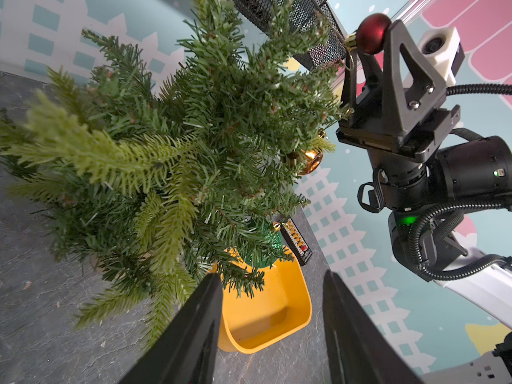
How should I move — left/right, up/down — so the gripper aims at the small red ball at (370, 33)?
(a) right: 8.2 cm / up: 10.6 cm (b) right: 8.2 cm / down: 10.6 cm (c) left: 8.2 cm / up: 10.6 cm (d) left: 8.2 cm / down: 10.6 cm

(a) right: 8.2 cm / up: 10.6 cm

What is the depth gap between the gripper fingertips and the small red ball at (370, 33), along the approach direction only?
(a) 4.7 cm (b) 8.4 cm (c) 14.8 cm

(c) 14.8 cm

